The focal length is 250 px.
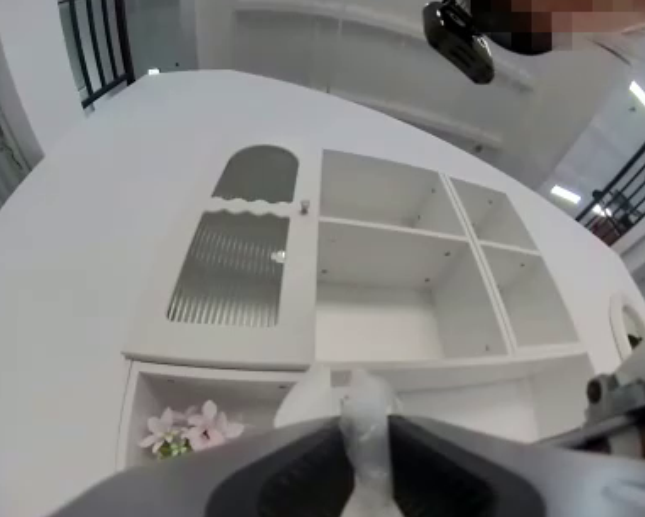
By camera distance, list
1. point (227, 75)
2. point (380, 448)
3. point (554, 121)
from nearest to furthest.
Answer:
point (380, 448), point (227, 75), point (554, 121)

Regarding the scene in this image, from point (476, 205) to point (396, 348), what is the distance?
63.6 centimetres

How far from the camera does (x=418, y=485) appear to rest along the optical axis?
68 mm

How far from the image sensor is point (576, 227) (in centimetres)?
132.7

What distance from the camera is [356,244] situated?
624 mm

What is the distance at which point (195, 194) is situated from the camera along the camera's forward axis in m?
0.56

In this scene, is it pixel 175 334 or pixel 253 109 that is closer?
pixel 175 334

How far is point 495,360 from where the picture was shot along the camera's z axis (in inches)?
15.59

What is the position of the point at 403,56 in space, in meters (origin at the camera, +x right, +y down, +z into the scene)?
(1.155, -3.217, 3.395)

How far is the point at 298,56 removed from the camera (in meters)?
3.54

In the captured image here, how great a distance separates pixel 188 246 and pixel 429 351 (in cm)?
65.1

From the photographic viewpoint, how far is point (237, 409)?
464 mm

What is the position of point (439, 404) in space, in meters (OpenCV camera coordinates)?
(0.300, 0.381, 0.555)

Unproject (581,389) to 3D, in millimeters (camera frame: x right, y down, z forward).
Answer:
(674, 330, 410)

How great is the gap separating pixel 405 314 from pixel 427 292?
0.411ft

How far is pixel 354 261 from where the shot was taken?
0.68 m

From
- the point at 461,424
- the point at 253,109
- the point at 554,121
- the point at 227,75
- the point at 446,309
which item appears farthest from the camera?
the point at 554,121

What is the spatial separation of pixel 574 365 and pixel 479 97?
4919 millimetres

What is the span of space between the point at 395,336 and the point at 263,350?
43.5 cm

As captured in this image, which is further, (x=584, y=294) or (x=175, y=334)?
(x=584, y=294)

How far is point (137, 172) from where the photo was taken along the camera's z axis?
973 millimetres

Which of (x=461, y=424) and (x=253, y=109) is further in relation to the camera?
(x=253, y=109)

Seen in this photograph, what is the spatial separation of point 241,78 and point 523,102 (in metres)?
4.72
